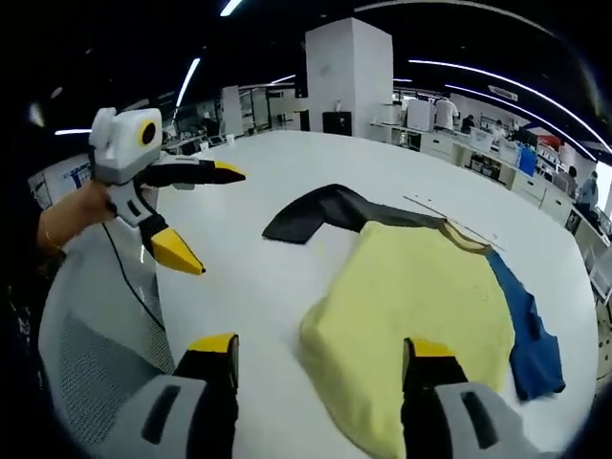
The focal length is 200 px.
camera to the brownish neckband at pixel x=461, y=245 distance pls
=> 12.3 inches
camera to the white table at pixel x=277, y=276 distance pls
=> 11.2 inches
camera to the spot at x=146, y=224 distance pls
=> 4.7 inches
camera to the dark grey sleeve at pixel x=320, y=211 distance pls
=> 15.8 inches
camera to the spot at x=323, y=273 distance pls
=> 11.3 inches
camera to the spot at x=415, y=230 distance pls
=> 13.9 inches
